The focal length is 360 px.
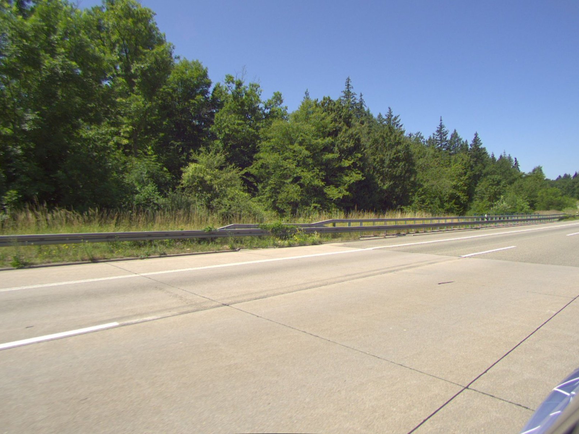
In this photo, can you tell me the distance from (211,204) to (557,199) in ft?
279

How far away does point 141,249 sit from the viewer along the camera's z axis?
12435mm

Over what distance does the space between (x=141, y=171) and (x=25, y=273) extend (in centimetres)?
1551

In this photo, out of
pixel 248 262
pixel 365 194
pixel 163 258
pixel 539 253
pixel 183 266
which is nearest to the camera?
pixel 183 266

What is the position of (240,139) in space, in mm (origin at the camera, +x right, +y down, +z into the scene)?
(-4853, -7377, 35331)

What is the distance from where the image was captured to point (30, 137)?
565 inches

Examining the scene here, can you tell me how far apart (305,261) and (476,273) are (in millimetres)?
4764

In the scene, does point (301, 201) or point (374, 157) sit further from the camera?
point (374, 157)

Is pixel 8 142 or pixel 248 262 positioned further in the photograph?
pixel 8 142

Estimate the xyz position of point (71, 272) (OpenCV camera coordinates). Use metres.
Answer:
(-5.73, 1.41, 9.25)

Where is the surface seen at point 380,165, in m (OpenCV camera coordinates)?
(9.93, -5.44, 39.34)

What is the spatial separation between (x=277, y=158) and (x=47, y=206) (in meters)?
20.9

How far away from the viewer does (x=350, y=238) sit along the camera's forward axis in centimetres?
2008

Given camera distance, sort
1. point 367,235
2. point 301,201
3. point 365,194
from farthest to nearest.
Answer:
point 365,194
point 301,201
point 367,235

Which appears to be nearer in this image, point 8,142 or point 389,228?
point 8,142

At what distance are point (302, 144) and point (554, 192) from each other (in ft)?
245

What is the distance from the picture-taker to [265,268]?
10.1m

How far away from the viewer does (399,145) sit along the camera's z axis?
40.5 meters

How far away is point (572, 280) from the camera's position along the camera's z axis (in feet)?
27.0

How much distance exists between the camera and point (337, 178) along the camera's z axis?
28543 mm

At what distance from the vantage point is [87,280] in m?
8.25

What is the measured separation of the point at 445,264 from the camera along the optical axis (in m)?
10.8

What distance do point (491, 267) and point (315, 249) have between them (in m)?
7.12
